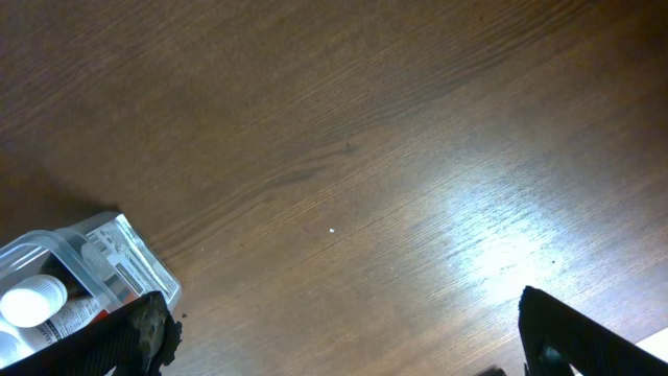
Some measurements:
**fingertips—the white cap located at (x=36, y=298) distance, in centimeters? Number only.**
23.5

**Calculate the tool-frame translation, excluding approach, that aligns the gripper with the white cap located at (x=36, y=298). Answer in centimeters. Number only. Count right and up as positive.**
[-19.5, -8.8]

